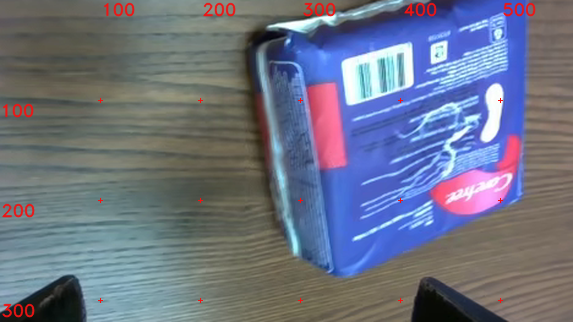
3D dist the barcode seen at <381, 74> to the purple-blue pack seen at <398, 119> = 2.3 centimeters.
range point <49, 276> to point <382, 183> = 17.2 centimeters.
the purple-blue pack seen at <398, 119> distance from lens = 18.1 centimeters.
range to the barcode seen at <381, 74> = 17.0 centimeters.
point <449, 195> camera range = 21.3 centimeters.
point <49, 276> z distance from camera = 19.2 centimeters.
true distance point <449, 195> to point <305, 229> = 7.7 centimeters.
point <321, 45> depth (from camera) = 15.7 centimeters.
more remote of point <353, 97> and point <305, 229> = Point <305, 229>.
